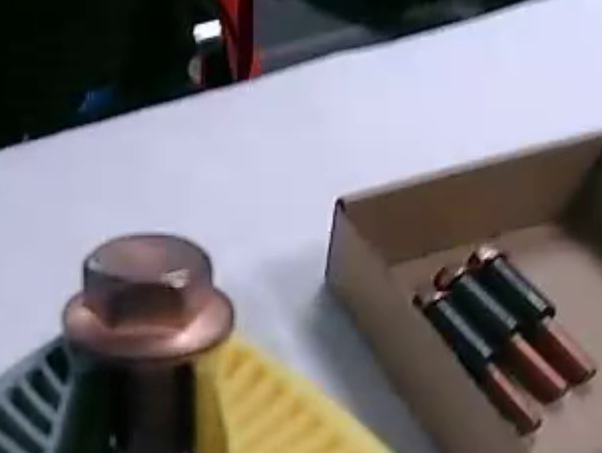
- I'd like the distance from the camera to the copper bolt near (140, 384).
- Around 114 millimetres.
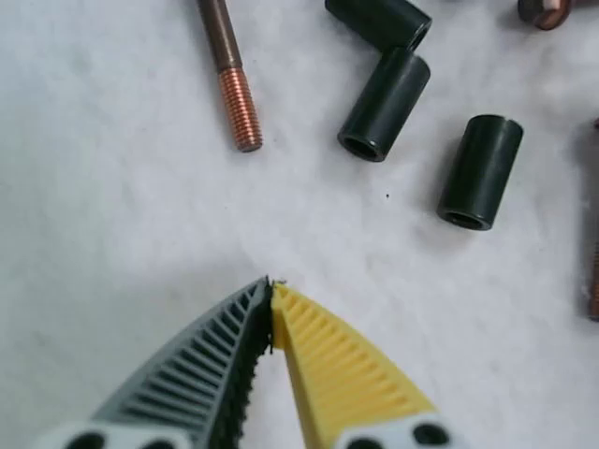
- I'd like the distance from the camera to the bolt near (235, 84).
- Around 147 millimetres.
